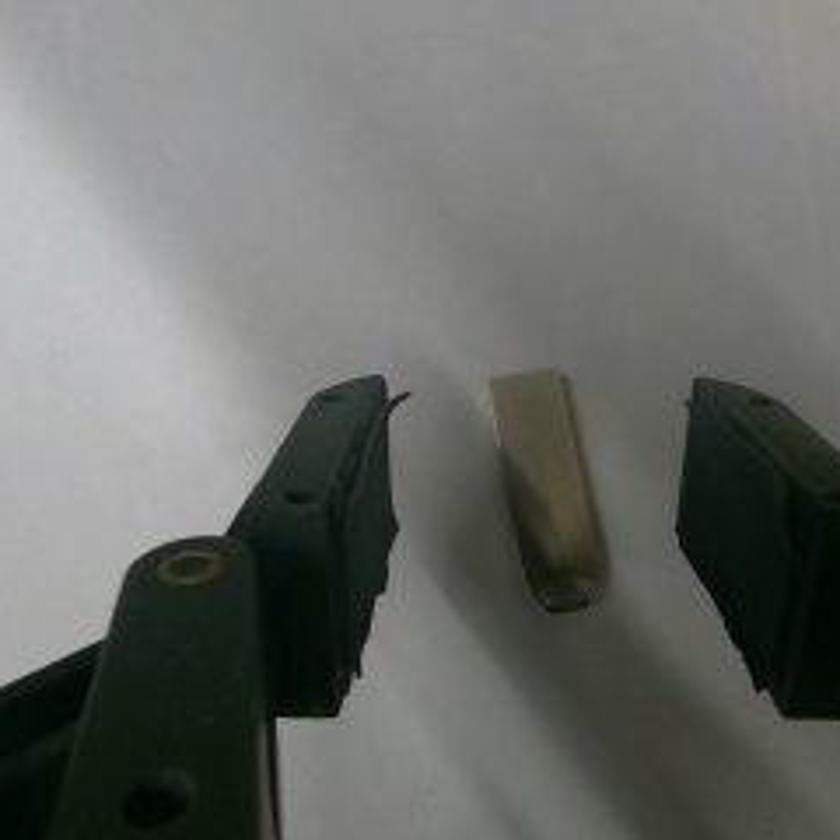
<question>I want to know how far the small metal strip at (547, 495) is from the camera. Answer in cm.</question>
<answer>Close to 12.2 cm.</answer>
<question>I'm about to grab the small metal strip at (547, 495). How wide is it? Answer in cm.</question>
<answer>Somewhere near 1.3 cm.</answer>
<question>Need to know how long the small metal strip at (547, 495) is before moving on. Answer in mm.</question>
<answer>About 40 mm, I think.</answer>
